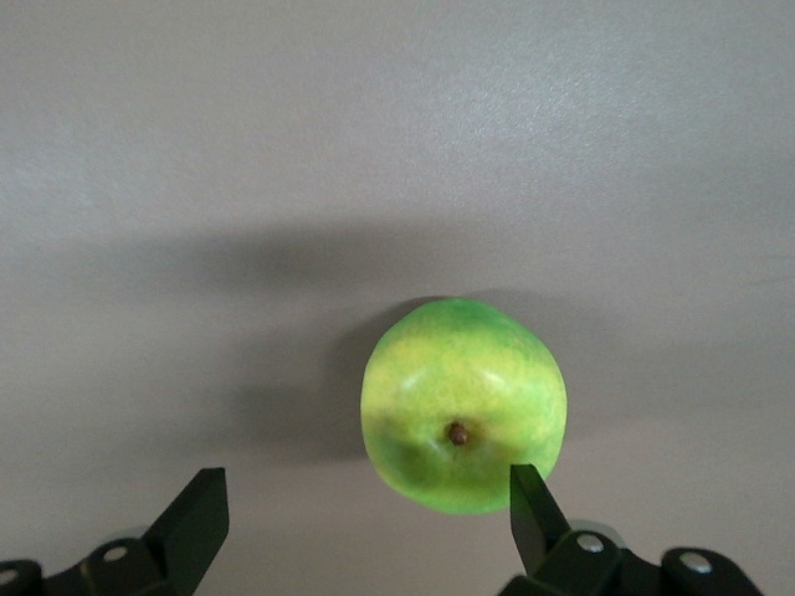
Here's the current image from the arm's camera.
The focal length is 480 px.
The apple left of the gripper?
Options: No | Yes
No
